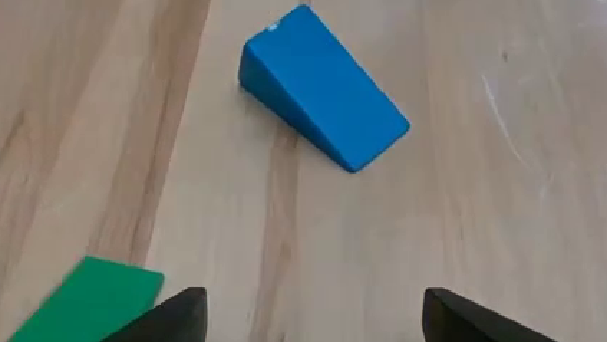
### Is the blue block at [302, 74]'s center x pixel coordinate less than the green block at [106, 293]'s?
No.

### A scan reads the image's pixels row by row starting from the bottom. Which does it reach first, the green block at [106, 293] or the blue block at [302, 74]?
The green block.

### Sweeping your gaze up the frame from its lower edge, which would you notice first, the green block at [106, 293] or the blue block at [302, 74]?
The green block.

